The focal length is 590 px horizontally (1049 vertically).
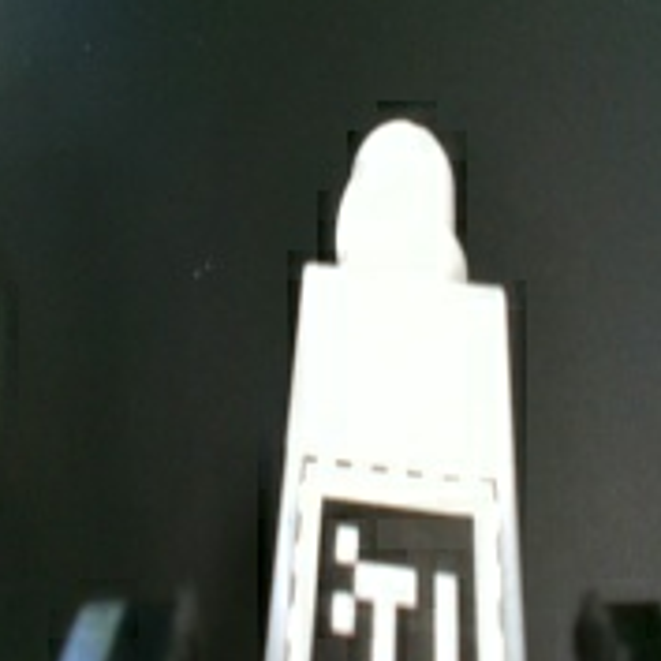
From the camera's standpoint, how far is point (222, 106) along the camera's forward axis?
0.15 metres

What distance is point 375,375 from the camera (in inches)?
3.25

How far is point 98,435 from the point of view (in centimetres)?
11.5

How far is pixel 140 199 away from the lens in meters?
0.14

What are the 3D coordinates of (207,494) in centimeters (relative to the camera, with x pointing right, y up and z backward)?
(-2.3, -1.7, -11.0)

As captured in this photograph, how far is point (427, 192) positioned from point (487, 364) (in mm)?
25

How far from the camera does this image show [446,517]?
0.07 meters

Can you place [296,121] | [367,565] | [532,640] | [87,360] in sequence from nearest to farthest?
[367,565] → [532,640] → [87,360] → [296,121]

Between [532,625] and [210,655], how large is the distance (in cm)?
5.5

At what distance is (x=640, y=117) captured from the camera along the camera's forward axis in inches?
5.68

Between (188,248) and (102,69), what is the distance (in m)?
0.04

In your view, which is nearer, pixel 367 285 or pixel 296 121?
pixel 367 285

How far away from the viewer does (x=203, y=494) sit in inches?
4.34

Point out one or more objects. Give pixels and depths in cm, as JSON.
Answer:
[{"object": "leg", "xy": [397, 408], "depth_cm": 8.1}]

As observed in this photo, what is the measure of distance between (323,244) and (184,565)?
49 mm

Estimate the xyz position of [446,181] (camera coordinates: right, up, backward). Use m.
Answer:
(0.021, 0.015, -0.105)

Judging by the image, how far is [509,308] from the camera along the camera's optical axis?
4.90 inches

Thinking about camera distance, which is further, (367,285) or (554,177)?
(554,177)
